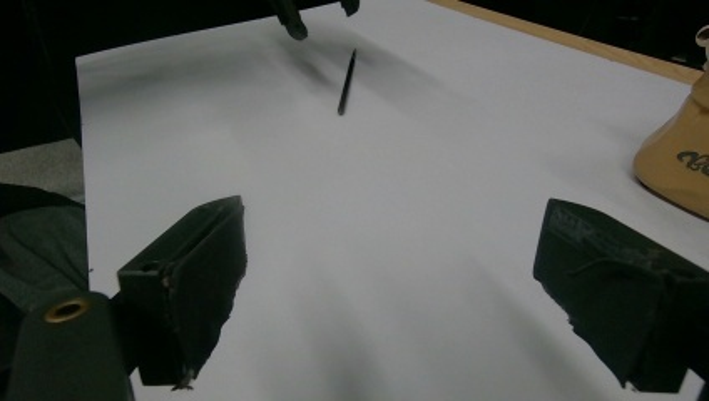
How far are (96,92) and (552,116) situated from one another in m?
0.461

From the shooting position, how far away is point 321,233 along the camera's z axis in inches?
8.84

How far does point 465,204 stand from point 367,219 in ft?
0.214

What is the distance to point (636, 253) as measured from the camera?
0.067m

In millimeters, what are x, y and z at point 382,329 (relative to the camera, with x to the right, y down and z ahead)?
(14, 62, 176)

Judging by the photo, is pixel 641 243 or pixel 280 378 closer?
pixel 641 243

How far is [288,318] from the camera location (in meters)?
0.183

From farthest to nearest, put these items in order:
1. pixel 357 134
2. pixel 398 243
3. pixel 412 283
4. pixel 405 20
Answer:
pixel 405 20 > pixel 357 134 > pixel 398 243 > pixel 412 283

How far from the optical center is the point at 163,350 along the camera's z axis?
0.208ft

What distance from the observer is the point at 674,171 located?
214mm

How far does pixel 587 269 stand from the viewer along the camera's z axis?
0.077 m

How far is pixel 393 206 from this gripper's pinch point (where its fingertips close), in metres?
0.127

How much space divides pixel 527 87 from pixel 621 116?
0.269 ft

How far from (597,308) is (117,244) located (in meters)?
0.250

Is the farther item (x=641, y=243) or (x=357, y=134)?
(x=357, y=134)

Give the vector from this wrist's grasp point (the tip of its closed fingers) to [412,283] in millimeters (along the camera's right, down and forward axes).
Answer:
(23, 35, 82)

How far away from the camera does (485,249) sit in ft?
0.683

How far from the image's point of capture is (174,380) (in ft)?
0.215

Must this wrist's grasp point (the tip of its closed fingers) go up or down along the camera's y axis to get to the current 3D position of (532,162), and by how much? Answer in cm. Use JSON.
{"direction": "up", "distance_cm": 3.6}

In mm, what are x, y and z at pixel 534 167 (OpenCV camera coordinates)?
(130, -24, 259)

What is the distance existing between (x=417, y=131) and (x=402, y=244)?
12.4 centimetres

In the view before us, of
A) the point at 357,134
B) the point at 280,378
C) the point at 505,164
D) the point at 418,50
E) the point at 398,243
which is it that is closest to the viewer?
the point at 280,378

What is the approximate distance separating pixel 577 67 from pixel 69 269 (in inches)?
18.80

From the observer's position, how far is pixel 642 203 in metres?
0.227

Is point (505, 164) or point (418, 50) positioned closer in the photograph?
point (505, 164)

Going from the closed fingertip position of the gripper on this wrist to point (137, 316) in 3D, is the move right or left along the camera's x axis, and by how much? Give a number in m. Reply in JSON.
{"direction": "left", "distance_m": 0.046}

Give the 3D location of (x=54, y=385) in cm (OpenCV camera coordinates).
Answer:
(-3.8, 2.3, 4.5)
